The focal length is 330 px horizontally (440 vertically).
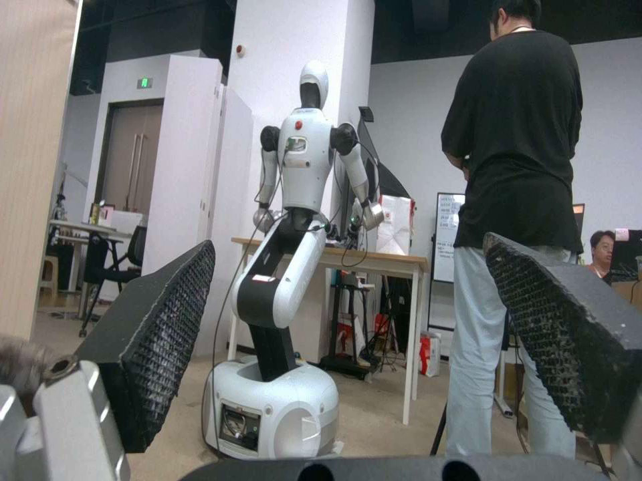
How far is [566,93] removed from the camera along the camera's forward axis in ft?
3.500

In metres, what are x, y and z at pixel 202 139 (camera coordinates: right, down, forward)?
(-0.823, -0.513, 2.201)

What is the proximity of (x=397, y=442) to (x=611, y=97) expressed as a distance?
12.444 feet

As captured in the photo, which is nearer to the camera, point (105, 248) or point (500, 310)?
point (500, 310)

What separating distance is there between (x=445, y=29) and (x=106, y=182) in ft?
15.098

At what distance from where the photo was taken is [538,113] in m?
1.066

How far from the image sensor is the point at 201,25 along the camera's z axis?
398.1 centimetres

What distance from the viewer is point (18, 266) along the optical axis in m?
1.117

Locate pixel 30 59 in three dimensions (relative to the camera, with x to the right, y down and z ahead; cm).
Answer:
(-103.0, -47.7, 113.1)

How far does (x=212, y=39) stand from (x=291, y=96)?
6.728ft

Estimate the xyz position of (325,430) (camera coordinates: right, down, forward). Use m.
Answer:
(0.008, 0.504, 1.136)

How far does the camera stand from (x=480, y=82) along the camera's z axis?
46.06 inches

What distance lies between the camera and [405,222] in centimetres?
193.9

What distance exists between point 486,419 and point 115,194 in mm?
4568

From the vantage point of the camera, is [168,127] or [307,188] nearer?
[307,188]

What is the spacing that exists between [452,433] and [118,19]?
543.6 centimetres

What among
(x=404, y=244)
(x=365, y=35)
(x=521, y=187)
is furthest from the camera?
(x=365, y=35)

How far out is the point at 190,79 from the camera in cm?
225.4

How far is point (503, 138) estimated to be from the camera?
1.096 metres

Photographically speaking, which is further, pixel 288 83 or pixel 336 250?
pixel 288 83

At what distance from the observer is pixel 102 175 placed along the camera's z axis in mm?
4260

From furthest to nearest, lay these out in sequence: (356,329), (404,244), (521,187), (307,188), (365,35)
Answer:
(365,35)
(356,329)
(404,244)
(307,188)
(521,187)

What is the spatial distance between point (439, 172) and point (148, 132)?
367.4 cm
